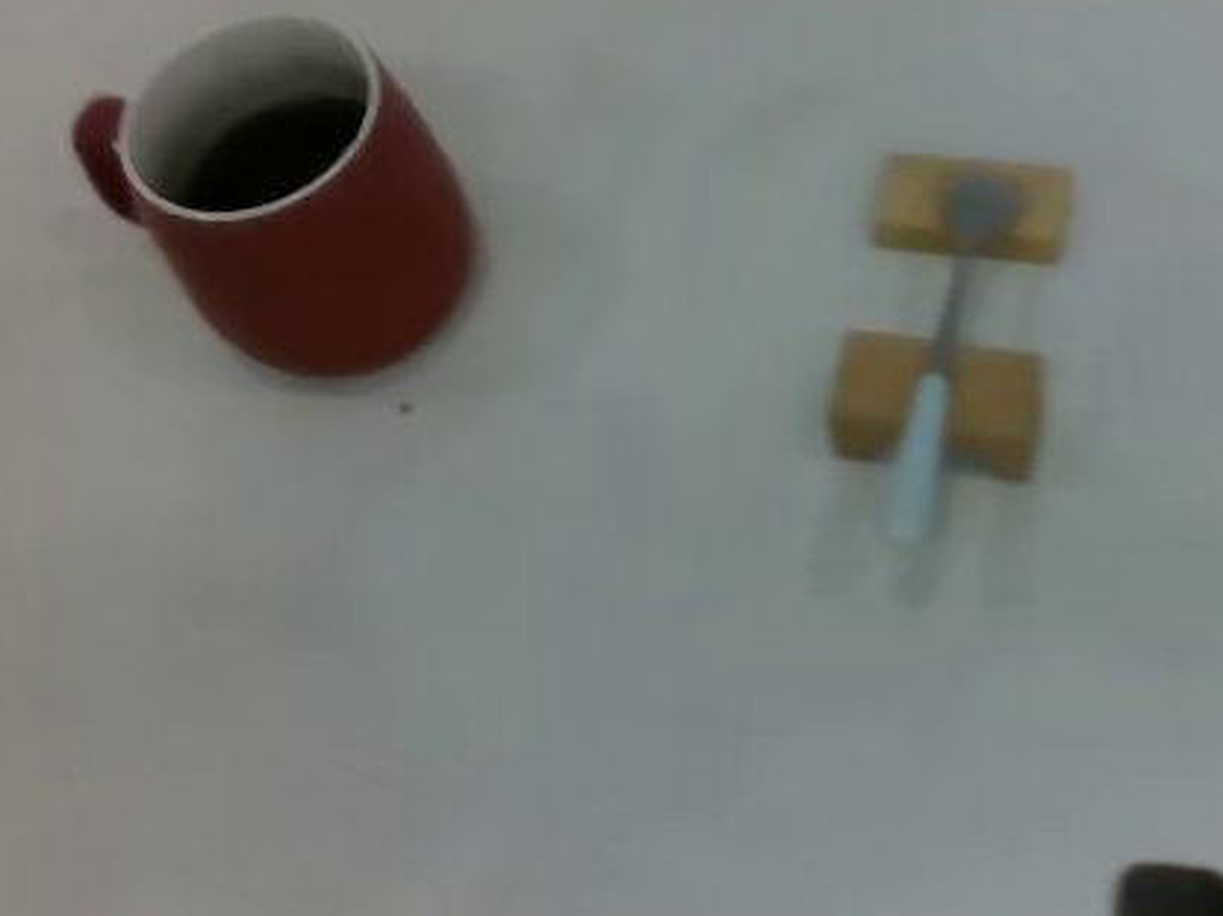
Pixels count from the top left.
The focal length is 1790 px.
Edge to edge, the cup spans 11.3 cm.
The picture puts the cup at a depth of 53.7 cm.
